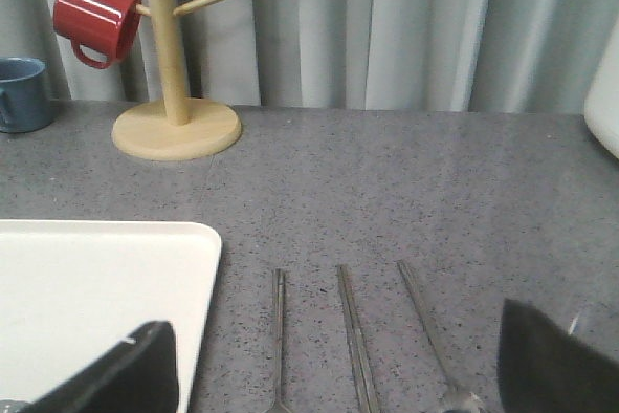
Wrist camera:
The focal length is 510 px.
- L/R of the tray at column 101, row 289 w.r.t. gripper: left
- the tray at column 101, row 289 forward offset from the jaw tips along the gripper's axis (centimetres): 26
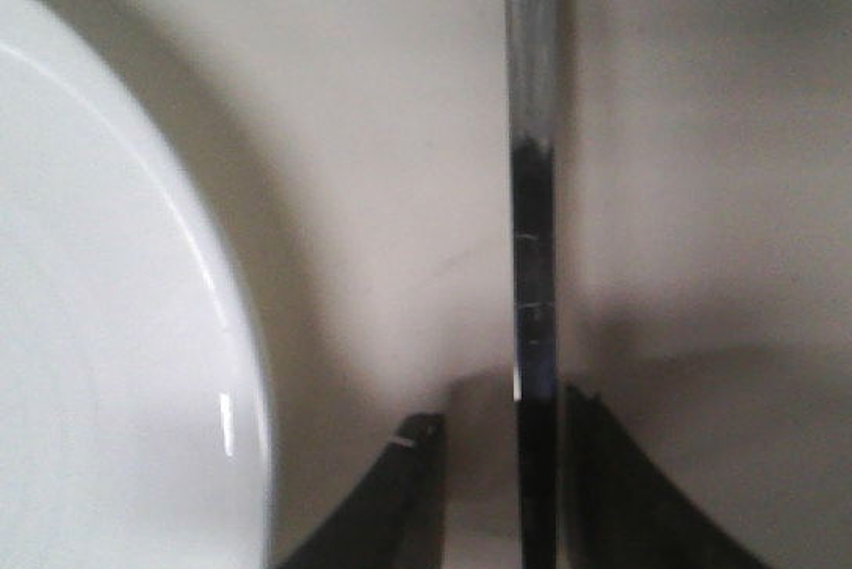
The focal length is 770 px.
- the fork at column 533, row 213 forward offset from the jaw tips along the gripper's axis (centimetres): 2
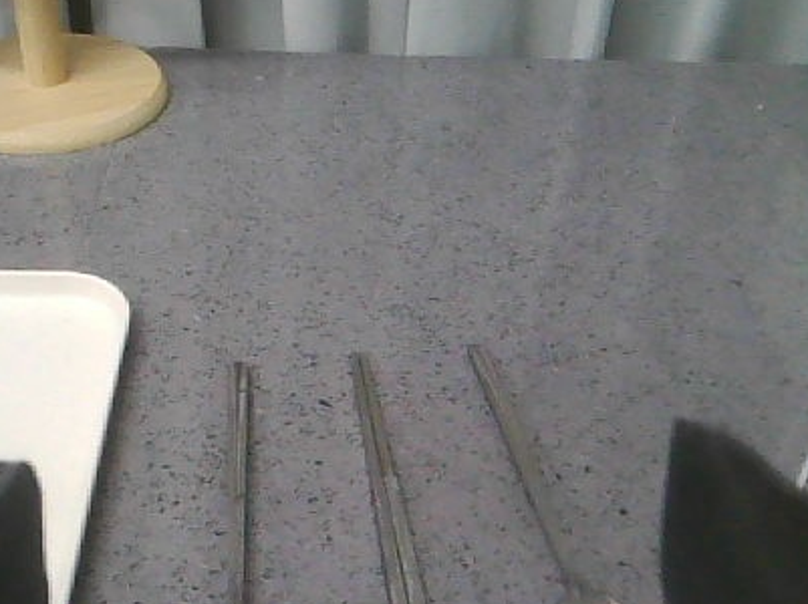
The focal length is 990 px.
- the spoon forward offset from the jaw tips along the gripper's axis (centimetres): 18
